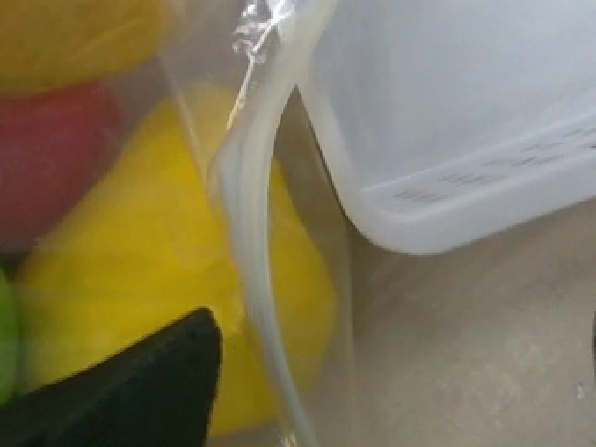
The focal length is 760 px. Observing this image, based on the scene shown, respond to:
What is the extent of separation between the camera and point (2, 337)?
14.5 cm

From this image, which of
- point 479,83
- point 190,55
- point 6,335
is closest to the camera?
point 6,335

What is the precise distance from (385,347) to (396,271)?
0.084 ft

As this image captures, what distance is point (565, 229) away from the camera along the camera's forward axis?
0.842ft

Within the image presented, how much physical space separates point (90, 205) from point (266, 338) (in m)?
0.047

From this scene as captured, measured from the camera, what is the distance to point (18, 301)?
0.513 feet

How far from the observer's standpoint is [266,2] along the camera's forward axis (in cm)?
17.2

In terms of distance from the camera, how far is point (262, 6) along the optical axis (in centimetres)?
17.2

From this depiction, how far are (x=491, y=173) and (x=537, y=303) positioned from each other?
0.246ft

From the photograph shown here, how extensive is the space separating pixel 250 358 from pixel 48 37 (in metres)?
0.069

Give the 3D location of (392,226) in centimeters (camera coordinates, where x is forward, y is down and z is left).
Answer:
(17.3, 0.1, -2.2)

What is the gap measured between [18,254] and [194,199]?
34mm

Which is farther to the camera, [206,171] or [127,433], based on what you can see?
[206,171]

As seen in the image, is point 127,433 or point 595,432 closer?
point 127,433

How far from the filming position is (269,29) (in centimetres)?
17.2

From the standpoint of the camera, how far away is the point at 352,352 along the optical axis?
0.256m

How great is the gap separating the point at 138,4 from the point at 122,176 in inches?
1.43

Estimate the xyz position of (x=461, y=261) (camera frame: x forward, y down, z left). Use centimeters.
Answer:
(25.6, 1.3, -5.6)

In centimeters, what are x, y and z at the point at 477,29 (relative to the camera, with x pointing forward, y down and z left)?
(25.4, -6.7, -6.2)

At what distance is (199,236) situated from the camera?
16.3 cm

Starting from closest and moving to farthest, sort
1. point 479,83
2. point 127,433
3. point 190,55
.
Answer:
point 127,433 < point 190,55 < point 479,83

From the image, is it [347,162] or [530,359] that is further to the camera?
[530,359]

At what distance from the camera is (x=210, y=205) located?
0.165m
